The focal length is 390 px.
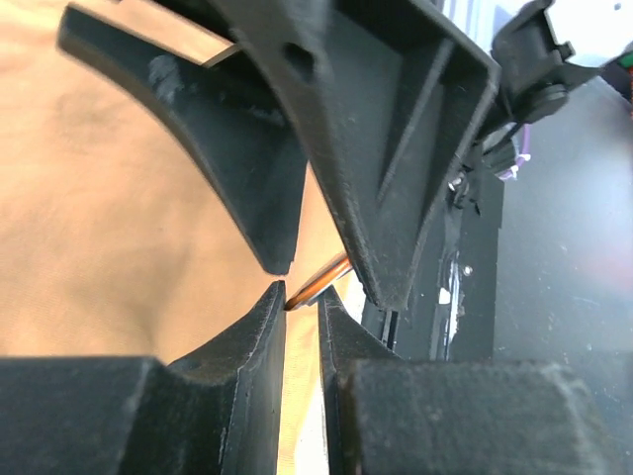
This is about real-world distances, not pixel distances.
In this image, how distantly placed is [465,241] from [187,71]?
0.352 meters

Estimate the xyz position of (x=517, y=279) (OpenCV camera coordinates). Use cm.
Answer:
(22.8, 4.3, 44.1)

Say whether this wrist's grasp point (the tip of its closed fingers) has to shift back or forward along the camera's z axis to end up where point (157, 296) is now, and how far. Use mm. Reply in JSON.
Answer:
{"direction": "forward", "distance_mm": 104}

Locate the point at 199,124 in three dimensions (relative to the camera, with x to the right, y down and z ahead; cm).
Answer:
(-4.3, -4.2, 13.7)

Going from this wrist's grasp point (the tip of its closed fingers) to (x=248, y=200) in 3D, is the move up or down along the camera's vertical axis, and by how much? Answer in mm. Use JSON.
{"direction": "up", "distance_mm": 36}

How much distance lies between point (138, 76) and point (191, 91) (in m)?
0.017

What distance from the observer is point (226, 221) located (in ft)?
0.950

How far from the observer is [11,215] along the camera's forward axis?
226mm

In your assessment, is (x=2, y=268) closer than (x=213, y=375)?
No

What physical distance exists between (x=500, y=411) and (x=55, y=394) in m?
0.037

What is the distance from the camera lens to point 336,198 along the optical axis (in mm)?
106

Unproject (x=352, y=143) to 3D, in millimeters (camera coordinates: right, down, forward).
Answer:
(9, -26, 103)

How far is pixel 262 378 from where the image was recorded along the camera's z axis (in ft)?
0.259

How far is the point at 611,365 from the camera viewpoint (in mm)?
493

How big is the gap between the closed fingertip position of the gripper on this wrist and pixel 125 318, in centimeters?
15.0

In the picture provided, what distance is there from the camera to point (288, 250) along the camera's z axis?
172 millimetres

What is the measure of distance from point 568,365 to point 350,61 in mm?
488

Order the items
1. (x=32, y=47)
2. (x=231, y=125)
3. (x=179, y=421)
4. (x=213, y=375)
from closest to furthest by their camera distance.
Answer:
1. (x=179, y=421)
2. (x=213, y=375)
3. (x=231, y=125)
4. (x=32, y=47)

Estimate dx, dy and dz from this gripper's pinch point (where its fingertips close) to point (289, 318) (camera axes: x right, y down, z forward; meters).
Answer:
(-0.016, 0.039, 0.147)

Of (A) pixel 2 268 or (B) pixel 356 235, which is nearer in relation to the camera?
(B) pixel 356 235

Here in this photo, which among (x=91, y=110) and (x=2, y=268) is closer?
(x=2, y=268)

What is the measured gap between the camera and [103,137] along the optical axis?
0.262 m

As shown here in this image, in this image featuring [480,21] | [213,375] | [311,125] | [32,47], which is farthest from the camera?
[480,21]

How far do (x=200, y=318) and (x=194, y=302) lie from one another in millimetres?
12

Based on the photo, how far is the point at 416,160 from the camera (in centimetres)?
12.0

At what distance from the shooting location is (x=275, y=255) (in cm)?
16.8

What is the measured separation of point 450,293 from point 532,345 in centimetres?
13.0
